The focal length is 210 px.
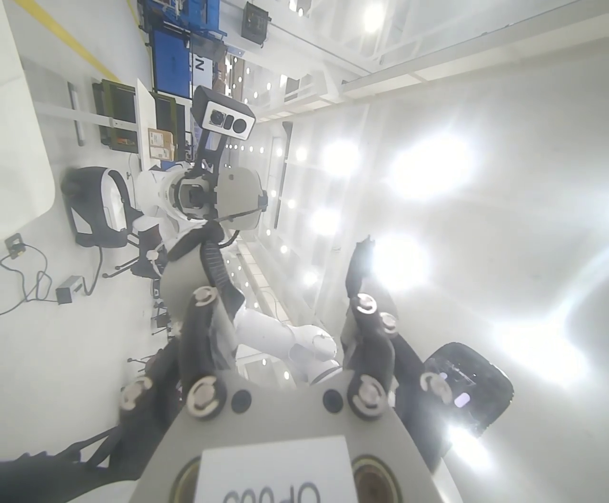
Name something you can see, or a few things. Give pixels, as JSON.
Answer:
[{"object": "zip tie", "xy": [245, 213]}]

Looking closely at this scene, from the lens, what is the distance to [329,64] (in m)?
5.665

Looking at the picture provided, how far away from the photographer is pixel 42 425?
4.714 ft

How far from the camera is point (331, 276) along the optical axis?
6.178 metres

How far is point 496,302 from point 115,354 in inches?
225.47

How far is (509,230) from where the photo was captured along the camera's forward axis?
3.391 meters

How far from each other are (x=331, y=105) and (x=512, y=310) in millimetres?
6166

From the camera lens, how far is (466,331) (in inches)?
149.32

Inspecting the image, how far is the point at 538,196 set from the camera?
124.02 inches

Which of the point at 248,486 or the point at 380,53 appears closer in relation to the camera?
the point at 248,486

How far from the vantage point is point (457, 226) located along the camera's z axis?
12.930ft

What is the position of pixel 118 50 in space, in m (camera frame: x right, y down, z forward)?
(-2.438, -2.782, 2.971)

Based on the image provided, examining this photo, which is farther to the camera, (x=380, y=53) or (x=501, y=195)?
(x=380, y=53)

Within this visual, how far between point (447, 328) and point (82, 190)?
217.00 inches

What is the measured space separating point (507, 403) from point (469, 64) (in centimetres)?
586.7

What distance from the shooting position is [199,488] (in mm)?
45

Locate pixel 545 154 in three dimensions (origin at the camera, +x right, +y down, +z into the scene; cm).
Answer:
(369.0, -139.8, 310.5)
